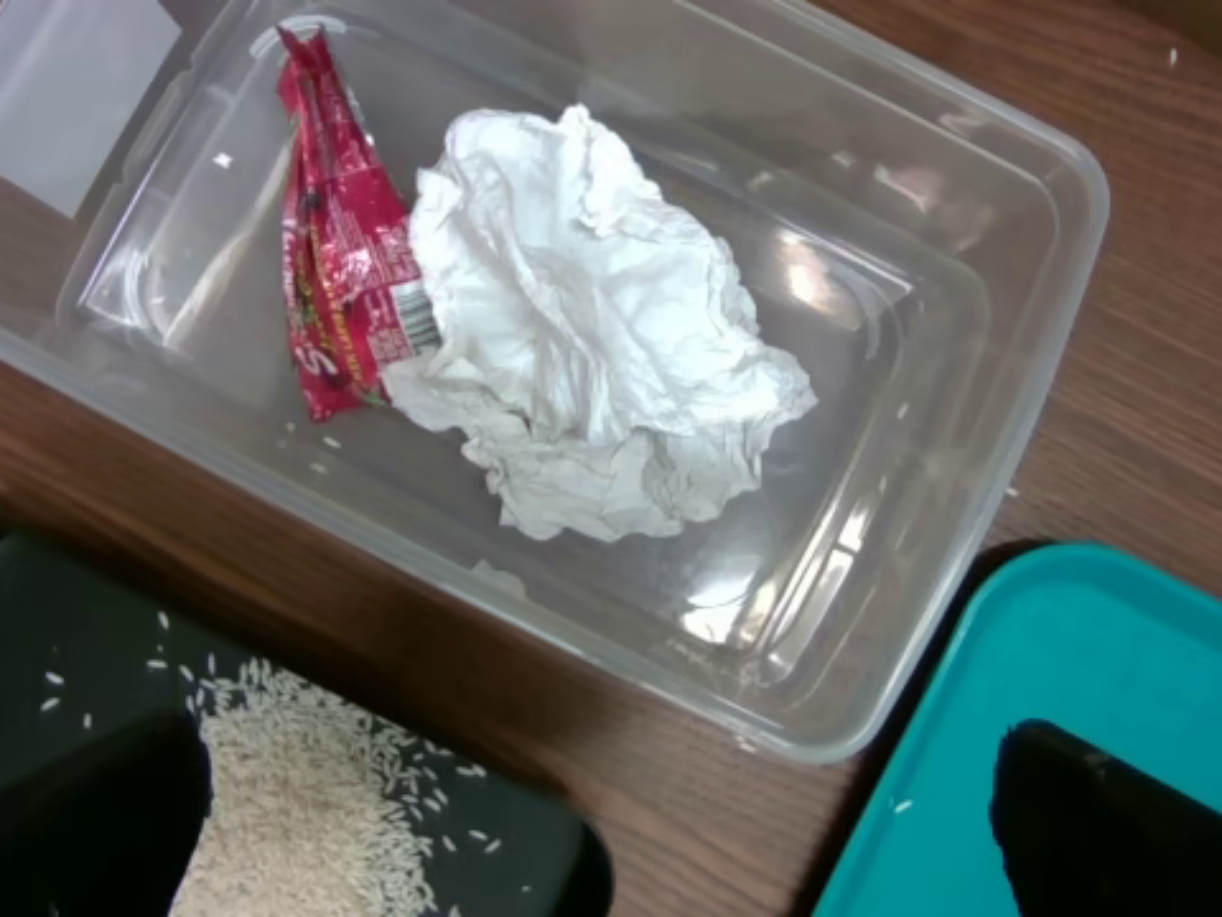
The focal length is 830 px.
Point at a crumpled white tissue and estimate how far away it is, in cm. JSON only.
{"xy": [589, 317], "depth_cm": 29.2}
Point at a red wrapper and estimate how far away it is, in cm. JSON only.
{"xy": [327, 233], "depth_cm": 30.0}
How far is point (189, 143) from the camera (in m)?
0.325
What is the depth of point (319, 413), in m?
0.297
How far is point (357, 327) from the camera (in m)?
0.295
